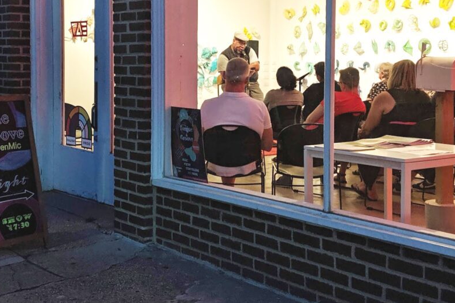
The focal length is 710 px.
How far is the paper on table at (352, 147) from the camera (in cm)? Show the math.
Opposite edges: (334, 145), (375, 148)
Real size ≈ 27.4 cm
Apparent size = √((375 - 334)² + (148 - 145)²) = 41 px
Distance = focal length · real size / apparent size = 710 · 27.4 / 41 = 474.5 cm
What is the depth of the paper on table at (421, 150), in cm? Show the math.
Opposite edges: (390, 149), (452, 151)
Real size ≈ 40.7 cm
Apparent size = √((452 - 390)² + (151 - 149)²) = 62 px
Distance = focal length · real size / apparent size = 710 · 40.7 / 62 = 466.1 cm
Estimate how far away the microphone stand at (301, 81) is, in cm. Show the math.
Opposite edges: (310, 71), (299, 89)
Real size ≈ 23.1 cm
Apparent size = √((310 - 299)² + (89 - 71)²) = 21 px
Distance = focal length · real size / apparent size = 710 · 23.1 / 21 = 781.0 cm
